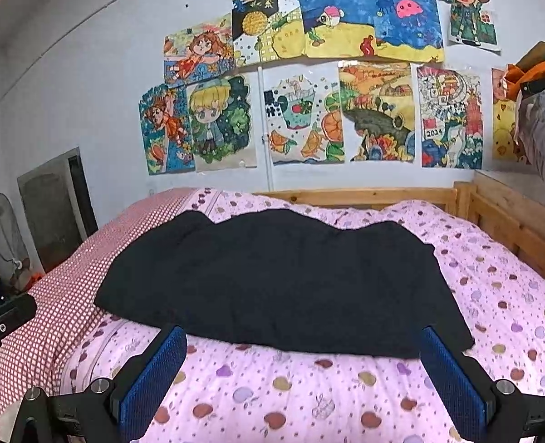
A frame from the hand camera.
The surface at 282,98 is at a depth of 91.9 cm.
The range from the camera to the surface at 449,354 is 7.5 cm.
The z-distance from the camera to the surface at 505,200 is 60.0 cm.
Straight-line distance, the surface at 345,425 to the surface at 304,6: 110.1 cm.
The z-distance from the camera to the surface at 523,186 is 59.5 cm.
The camera is separated from the surface at 304,6 by 77.3 cm.
